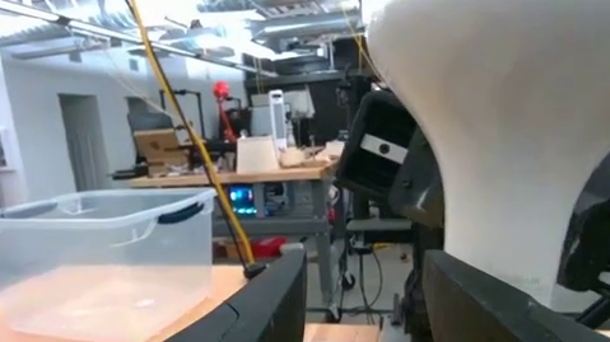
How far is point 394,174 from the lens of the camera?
255 millimetres

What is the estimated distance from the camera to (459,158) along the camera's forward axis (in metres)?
0.115

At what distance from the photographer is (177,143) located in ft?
8.444

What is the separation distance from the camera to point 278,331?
0.227 ft

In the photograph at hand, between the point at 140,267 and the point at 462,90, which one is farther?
the point at 140,267

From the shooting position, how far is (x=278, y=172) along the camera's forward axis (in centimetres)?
223.8

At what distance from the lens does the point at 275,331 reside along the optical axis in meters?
0.068

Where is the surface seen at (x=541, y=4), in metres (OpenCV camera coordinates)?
(0.051, -0.036, 0.088)

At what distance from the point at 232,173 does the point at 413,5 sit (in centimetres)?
228.8

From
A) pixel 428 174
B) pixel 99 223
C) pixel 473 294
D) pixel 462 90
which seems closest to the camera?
pixel 473 294

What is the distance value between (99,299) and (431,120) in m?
0.857

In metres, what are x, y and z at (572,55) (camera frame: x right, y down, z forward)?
(0.061, -0.026, 0.091)

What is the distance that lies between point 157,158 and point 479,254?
105.22 inches

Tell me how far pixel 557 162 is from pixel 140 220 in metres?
0.760

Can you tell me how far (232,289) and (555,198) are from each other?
99.3cm

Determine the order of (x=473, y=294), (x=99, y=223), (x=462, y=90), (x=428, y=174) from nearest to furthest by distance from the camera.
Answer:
(x=473, y=294), (x=462, y=90), (x=428, y=174), (x=99, y=223)

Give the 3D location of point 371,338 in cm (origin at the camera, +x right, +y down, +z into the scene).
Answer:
(13.0, 32.9, 77.8)

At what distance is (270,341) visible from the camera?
64 mm

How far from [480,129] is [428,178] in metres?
0.137

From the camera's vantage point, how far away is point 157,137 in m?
2.600

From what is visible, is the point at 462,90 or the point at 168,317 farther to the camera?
the point at 168,317

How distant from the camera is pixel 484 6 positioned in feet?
0.303
